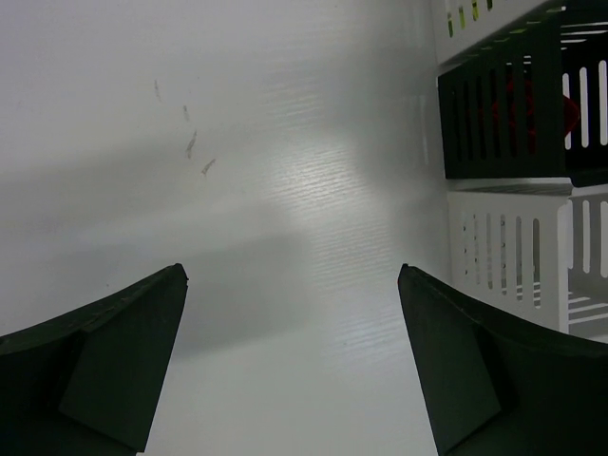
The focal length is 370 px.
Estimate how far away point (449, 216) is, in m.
0.278
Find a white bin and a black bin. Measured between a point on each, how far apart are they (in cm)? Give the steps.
White bin: at (528, 249), depth ≈ 20.2 cm
Black bin: at (507, 111), depth ≈ 20.1 cm
Difference across the image ≈ 7.6 cm
Depth difference = 20.2 − 20.1 = 0.1 cm
Total distance = √(difference across the image² + depth difference²) = √(7.6² + 0.1²) = 7.6 cm
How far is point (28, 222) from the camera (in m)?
0.229
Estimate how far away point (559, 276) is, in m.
0.183
